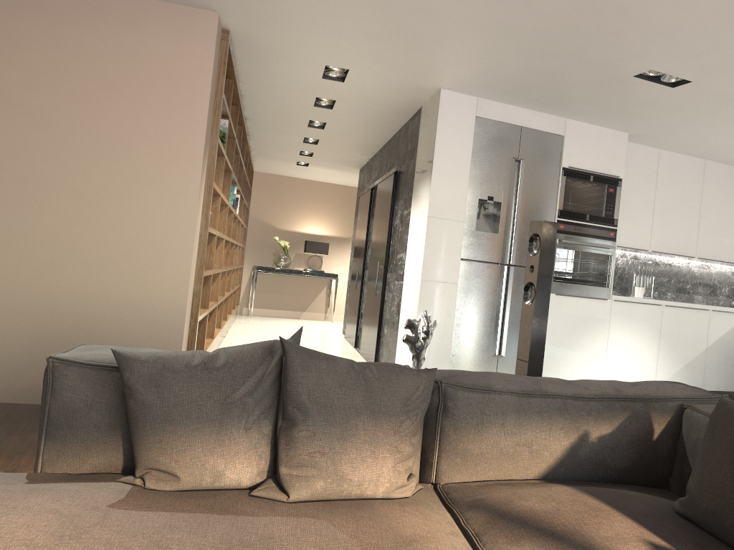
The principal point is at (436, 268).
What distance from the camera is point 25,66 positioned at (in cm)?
369

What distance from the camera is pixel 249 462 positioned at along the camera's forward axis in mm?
1546

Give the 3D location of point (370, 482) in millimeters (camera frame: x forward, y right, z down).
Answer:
(1571, -164, 533)

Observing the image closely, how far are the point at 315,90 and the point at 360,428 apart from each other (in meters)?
4.45

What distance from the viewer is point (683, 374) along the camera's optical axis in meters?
6.15

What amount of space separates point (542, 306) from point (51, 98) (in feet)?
10.4

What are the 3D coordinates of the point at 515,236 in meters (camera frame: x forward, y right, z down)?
(5.35, 0.67, -0.27)

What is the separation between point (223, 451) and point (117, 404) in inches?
14.0

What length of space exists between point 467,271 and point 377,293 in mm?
1715

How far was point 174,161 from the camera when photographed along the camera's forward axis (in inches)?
153

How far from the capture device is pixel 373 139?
7.26 m

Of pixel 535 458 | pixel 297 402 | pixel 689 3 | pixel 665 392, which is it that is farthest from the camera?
pixel 689 3

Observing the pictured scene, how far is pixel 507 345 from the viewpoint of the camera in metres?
5.35

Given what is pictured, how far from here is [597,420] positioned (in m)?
1.98

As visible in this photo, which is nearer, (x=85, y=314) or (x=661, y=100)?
(x=85, y=314)

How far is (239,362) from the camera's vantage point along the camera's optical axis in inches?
64.0

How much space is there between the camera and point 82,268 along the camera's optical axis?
3772 mm

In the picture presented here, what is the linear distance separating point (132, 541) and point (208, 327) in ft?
16.5

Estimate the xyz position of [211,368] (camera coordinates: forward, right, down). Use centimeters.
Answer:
(159, -57, 25)

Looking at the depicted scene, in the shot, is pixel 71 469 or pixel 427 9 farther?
pixel 427 9

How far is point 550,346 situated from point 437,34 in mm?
2856

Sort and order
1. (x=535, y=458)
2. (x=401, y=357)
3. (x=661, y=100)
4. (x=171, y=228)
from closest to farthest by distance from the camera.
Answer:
(x=535, y=458)
(x=171, y=228)
(x=661, y=100)
(x=401, y=357)

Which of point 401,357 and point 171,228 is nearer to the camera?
point 171,228
